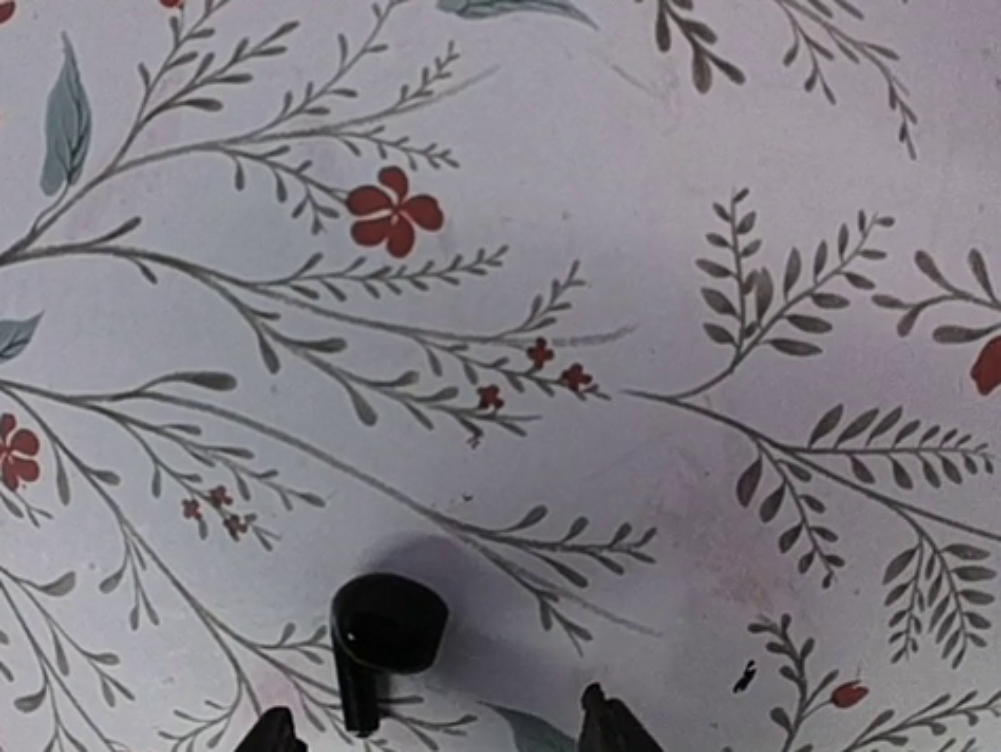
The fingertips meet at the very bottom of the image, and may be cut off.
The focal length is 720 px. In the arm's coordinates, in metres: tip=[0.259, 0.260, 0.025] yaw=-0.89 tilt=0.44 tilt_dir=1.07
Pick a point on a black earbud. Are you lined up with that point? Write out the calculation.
Black earbud: at (391, 619)
Spot straight below the gripper: (461, 680)
Offset right in the image ≈ -0.010 m
Offset up in the image ≈ 0.013 m
Image right, in the arm's axes = (cos(yaw), sin(yaw)) = (cos(-0.89), sin(-0.89)) = (0.629, -0.777)
Image up, in the arm's axes = (-sin(yaw), cos(yaw)) = (0.777, 0.629)
Move = offset right × image right + offset up × image up = -0.010 × (0.629, -0.777) + 0.013 × (0.777, 0.629) = (0.004, 0.016) m
New position = tip + move = (0.259, 0.260) + (0.004, 0.016) = (0.263, 0.276) m
Distance to move = √(0.004² + 0.016²) = 0.016 m
Lined up (within 0.02 m)? 0.016 < 0.02, so yes
